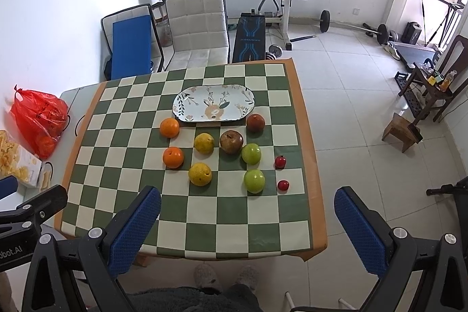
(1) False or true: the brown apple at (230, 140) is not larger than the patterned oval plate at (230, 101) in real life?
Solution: true
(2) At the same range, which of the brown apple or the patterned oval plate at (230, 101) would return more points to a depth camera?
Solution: the patterned oval plate
